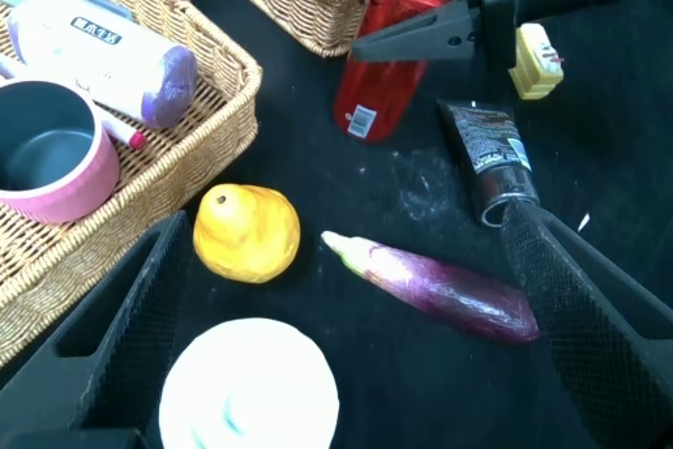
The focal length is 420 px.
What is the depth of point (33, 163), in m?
0.308
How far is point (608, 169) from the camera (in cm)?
39.7
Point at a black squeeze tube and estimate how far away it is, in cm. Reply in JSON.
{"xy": [487, 145], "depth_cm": 34.7}
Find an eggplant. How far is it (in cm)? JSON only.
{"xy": [464, 299], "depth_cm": 29.4}
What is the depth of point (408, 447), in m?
0.286
